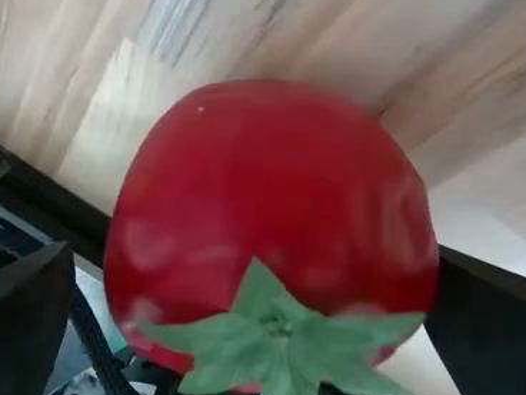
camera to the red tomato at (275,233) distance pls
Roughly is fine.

The red tomato at (275,233) sits 3 inches from the camera.

